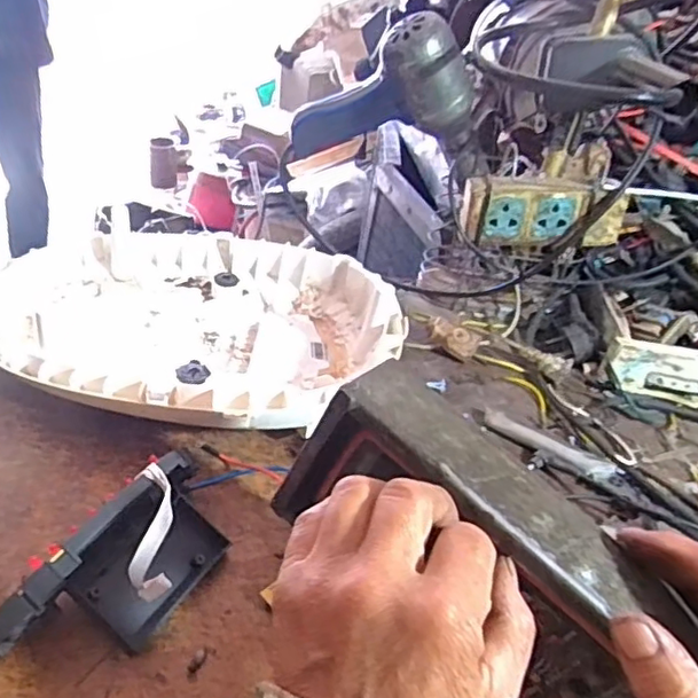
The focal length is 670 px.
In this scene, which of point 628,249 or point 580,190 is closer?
point 580,190

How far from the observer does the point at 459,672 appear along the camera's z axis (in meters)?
0.24

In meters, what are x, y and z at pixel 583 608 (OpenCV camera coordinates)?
(0.098, 0.111, 0.297)

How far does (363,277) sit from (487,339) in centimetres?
14.4

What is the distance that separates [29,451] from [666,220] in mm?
627

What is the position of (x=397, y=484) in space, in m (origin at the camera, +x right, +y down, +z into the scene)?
(0.019, 0.058, 0.284)

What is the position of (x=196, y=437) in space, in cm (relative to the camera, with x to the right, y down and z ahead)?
(-11.7, 6.8, 49.4)

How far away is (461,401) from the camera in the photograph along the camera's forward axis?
0.61m

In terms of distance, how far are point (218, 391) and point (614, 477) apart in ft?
1.00

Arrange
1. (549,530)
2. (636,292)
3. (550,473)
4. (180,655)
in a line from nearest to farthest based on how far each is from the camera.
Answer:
1. (549,530)
2. (180,655)
3. (550,473)
4. (636,292)

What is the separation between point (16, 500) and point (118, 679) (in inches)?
5.80

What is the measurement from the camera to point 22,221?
201.2 centimetres

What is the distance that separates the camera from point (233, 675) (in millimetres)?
349

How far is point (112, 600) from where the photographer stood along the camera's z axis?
0.35m

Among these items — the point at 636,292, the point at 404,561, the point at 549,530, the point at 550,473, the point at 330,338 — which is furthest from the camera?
the point at 636,292

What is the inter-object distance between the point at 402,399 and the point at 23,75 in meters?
1.86

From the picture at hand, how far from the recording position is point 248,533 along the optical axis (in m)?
0.43

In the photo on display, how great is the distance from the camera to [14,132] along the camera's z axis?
6.070ft

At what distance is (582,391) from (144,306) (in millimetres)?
406

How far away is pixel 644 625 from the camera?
0.27 m

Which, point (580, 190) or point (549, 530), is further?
point (580, 190)

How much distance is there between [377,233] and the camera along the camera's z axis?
1297mm

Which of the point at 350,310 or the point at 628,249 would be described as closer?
the point at 350,310
